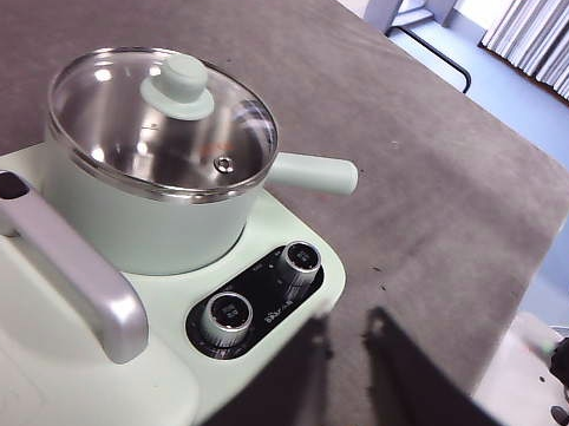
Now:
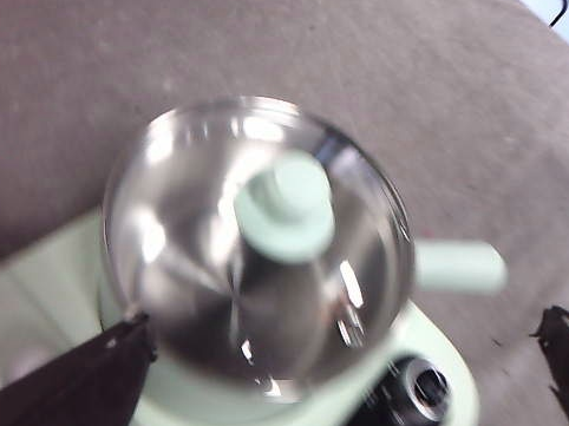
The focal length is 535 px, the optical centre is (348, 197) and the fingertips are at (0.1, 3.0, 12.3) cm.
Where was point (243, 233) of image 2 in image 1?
[146, 102]
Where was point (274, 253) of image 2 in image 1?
[167, 112]
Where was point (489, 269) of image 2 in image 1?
[347, 176]
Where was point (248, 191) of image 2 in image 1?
[151, 80]
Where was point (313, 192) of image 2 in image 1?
[197, 74]
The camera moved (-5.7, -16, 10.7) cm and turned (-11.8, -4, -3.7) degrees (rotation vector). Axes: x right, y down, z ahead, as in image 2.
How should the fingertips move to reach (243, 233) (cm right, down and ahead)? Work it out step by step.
Same point in image 1: (146, 102)
Lens distortion: small
Corrected for the turn = (146, 102) rotated by (11.8, 4, 3.7) degrees = (187, -26)
Disparity in y = -26 − 233 = -259 px
Pixels from centre = -26 − 197 = -223 px
Depth = (focal length × move down − pixels from centre × move ahead) ÷ disparity = (535 × (-16) − (-223) × 10.7) ÷ (-259) = (-8560 − (-2386.1)) ÷ (-259) = -6173.9 ÷ (-259) = 23.8 cm
Right of the camera = (x − centre x) × depth ÷ focal length = (243 − 348) × 23.8 ÷ 535 = -4.7 cm
Down from the camera = (y − centre y) × depth ÷ focal length = (233 − 197) × 23.8 ÷ 535 = 1.6 cm
Offset = (right, down, depth) − fingertips = (-4.7, 1.6, 23.8) − (0.1, 3.0, 12.3) = (-4.8, -1.4, 11.5) cm
Would closing now pinch that exact spot? no
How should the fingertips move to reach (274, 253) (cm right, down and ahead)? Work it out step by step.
Same point in image 1: (167, 112)
Lens distortion: small
Corrected for the turn = (167, 112) rotated by (11.8, 4, 3.7) degrees = (208, -14)
Disparity in y = -14 − 253 = -267 px
Pixels from centre = -14 − 197 = -211 px
Depth = (focal length × move down − pixels from centre × move ahead) ÷ disparity = (535 × (-16) − (-211) × 10.7) ÷ (-267) = (-8560 − (-2257.7)) ÷ (-267) = -6302.3 ÷ (-267) = 23.6 cm
Right of the camera = (x − centre x) × depth ÷ focal length = (274 − 348) × 23.6 ÷ 535 = -3.3 cm
Down from the camera = (y − centre y) × depth ÷ focal length = (253 − 197) × 23.6 ÷ 535 = 2.5 cm
Offset = (right, down, depth) − fingertips = (-3.3, 2.5, 23.6) − (0.1, 3.0, 12.3) = (-3.4, -0.5, 11.3) cm
Would closing now pinch that exact spot? no
